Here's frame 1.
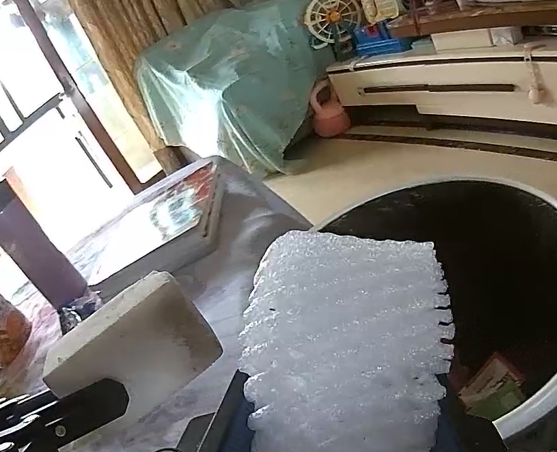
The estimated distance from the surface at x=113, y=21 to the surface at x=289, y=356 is 96 in.
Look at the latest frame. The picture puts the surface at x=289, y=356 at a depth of 4 in.
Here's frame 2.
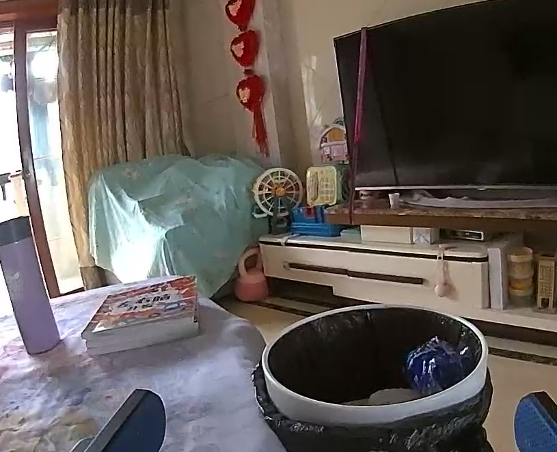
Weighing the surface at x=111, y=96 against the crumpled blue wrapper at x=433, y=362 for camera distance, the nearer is the crumpled blue wrapper at x=433, y=362.
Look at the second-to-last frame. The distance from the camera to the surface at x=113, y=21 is 80 in.
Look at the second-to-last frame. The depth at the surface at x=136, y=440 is 9 in.
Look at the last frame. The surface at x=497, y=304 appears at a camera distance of 46 in.
